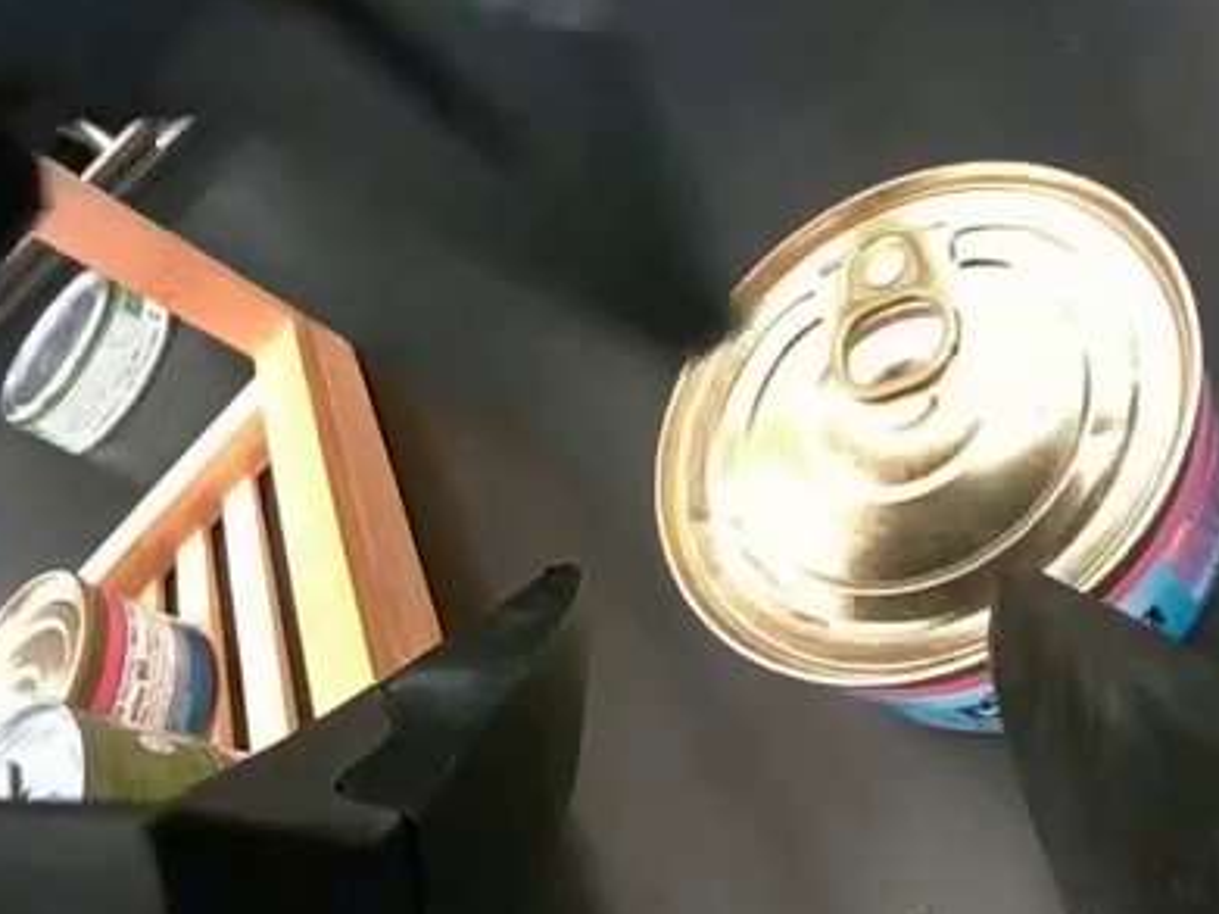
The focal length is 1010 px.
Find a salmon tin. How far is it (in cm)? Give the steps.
Position in the image: (946, 460)
Edges: (681, 588), (1198, 325)
Size in the image = sqrt((1198 - 681)**2 + (588 - 325)**2) = 580 px
Physical size ~ 7.7 cm
Depth = focal length * physical size / size in the image = 1010 * 7.7 / 580 = 13.4 cm
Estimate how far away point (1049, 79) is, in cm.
22.0
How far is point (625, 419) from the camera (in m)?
0.25
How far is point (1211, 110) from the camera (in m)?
0.19
